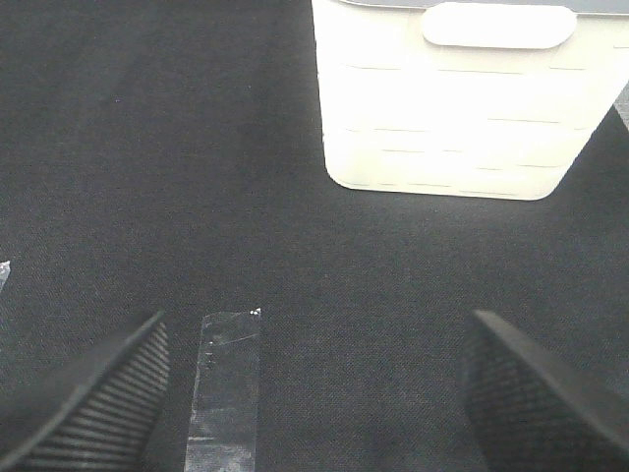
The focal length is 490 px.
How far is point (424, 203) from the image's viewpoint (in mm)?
430

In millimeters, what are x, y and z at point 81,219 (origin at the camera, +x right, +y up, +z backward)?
(-196, 0, -415)

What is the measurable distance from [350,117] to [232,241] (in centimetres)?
13.9

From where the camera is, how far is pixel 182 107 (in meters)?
0.499

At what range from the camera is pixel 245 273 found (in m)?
0.386

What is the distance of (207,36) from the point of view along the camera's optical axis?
570 mm

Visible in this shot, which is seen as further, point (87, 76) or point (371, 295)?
point (87, 76)

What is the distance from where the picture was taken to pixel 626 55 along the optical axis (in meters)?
0.298

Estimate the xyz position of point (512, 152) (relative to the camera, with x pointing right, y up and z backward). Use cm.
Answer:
(15.1, 5.1, -37.9)

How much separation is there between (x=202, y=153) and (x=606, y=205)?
363mm

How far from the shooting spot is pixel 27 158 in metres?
0.455

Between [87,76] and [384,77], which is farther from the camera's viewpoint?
[87,76]

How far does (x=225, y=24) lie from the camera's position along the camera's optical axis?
1.921 ft

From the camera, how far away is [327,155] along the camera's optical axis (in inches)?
16.72

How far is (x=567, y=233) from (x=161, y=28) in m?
0.483

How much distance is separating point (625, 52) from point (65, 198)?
43.0 cm

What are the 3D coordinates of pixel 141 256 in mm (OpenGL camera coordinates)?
(-139, -29, -395)

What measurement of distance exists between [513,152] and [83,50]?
464mm

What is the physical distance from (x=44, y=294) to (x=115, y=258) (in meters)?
0.055

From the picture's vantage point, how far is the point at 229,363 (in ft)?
1.131

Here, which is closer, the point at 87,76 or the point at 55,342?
the point at 55,342
